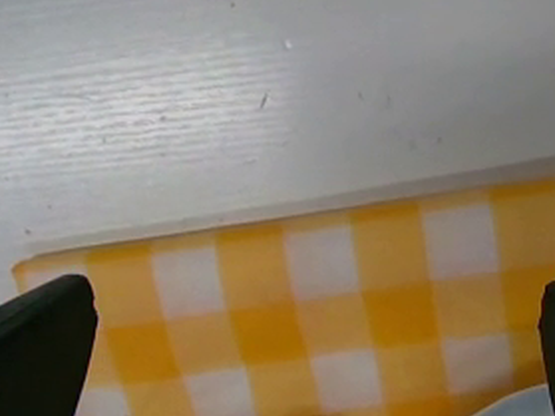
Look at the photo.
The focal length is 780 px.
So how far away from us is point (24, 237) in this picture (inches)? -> About 12.4 in.
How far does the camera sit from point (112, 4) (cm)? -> 29.3 cm or so.
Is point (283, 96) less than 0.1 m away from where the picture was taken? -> No.
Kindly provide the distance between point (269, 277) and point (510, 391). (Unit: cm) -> 10.1 cm
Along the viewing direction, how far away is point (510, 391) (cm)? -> Maybe 29.2 cm.
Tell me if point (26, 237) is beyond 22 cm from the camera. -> Yes.
